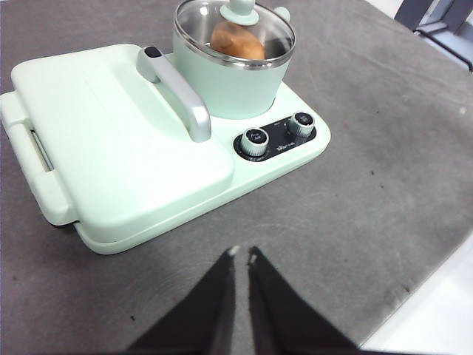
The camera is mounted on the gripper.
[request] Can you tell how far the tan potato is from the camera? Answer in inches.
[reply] 16.6 inches.
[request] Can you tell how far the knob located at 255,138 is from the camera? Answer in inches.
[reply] 16.4 inches.
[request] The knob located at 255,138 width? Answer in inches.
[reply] 1.3 inches.
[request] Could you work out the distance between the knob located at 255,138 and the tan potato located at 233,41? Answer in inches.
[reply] 4.9 inches.
